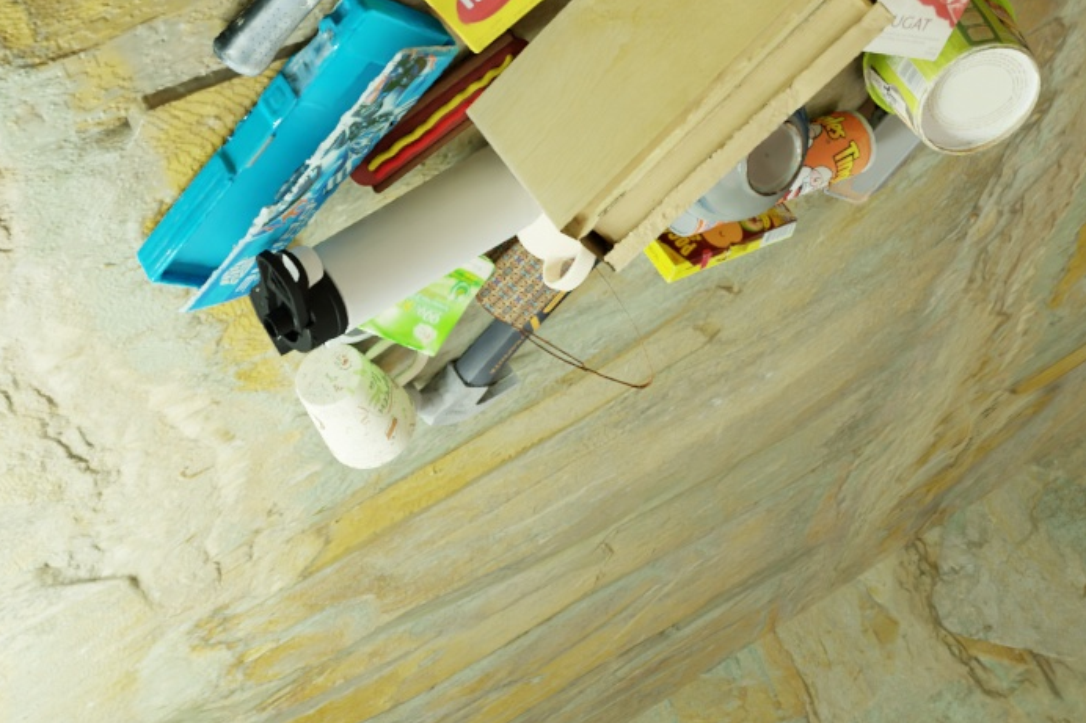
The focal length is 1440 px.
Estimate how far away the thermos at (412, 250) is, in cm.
102.0
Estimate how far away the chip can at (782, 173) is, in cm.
130.8
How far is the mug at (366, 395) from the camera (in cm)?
119.9
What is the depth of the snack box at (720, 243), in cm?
134.1
